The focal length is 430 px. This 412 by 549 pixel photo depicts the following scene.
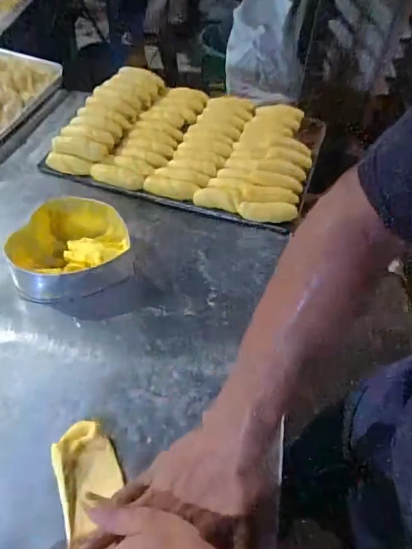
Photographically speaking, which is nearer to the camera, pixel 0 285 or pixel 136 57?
pixel 0 285

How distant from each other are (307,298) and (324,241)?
0.051 metres

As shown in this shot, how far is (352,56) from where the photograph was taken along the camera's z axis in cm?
167.0

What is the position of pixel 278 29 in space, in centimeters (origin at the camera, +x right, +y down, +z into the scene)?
(24.6, -82.7, 145.9)

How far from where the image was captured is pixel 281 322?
384mm

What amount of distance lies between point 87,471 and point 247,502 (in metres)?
0.169

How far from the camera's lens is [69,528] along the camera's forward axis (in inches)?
15.68

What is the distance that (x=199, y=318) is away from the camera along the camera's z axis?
0.563 m

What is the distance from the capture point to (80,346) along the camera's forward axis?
530 mm

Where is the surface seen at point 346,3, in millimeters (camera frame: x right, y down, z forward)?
(466, -895, 1432)

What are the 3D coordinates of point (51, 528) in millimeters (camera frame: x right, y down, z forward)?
(-144, 238, 404)

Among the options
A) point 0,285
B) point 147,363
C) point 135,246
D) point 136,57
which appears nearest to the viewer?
point 147,363

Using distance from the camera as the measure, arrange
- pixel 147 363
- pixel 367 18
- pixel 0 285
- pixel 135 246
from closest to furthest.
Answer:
pixel 147 363
pixel 0 285
pixel 135 246
pixel 367 18

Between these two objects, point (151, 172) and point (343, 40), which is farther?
point (343, 40)

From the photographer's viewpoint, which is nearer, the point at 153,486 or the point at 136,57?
the point at 153,486

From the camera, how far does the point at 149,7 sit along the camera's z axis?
79.56 inches

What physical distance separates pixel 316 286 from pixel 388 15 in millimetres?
1660

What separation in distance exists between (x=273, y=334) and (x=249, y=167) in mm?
413

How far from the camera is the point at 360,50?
65.71 inches

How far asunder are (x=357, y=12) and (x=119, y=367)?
154.1 centimetres

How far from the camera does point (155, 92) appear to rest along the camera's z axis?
2.824 feet

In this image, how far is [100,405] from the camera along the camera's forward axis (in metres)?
0.486

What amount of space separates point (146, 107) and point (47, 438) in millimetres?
630
